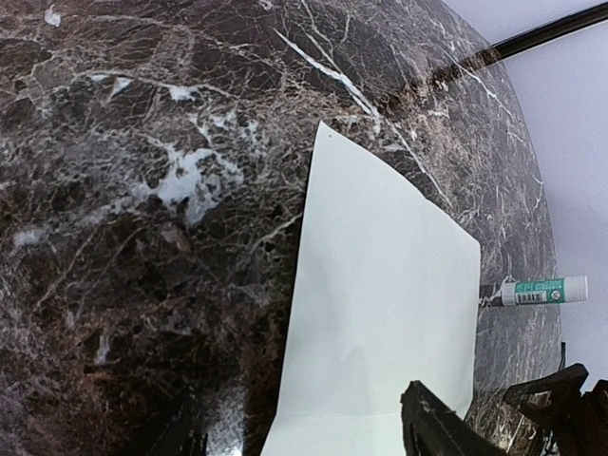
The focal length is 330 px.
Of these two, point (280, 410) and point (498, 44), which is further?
point (498, 44)

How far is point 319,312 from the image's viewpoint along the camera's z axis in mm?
133

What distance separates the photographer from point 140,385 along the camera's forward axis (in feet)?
0.282

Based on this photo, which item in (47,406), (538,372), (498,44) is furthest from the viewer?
(498,44)

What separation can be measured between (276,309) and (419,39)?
0.898ft

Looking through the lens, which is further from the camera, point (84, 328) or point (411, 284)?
point (411, 284)

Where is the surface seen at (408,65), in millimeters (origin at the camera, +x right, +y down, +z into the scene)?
(89, -130, 225)

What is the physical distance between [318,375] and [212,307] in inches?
2.20

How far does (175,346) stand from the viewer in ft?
0.313

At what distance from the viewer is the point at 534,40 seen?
509 mm

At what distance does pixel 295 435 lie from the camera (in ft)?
0.379

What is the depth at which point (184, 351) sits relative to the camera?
97 mm

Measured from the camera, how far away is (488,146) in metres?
0.313

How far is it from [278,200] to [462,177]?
0.619 ft

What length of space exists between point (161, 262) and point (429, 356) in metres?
0.164

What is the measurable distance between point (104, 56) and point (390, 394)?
7.91 inches

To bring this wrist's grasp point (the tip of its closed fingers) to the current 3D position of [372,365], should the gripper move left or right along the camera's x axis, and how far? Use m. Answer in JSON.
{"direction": "right", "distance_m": 0.035}

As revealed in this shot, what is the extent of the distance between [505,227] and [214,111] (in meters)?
0.324

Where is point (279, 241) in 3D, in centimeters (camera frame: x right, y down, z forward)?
(-0.6, 0.5, 12.7)

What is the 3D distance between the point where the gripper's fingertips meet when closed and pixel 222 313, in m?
0.040

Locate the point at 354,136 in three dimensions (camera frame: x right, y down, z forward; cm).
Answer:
(3.1, -4.9, 16.5)

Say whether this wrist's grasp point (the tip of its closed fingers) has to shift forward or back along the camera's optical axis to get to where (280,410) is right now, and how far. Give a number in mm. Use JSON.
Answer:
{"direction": "forward", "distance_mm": 21}

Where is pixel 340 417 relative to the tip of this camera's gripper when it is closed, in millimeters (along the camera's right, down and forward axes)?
(18, 32, 38)

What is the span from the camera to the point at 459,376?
202 millimetres

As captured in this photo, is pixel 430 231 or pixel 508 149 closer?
pixel 430 231

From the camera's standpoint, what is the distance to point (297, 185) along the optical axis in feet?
0.447

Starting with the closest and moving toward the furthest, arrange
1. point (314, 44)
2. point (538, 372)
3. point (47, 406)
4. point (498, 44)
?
point (47, 406), point (314, 44), point (538, 372), point (498, 44)
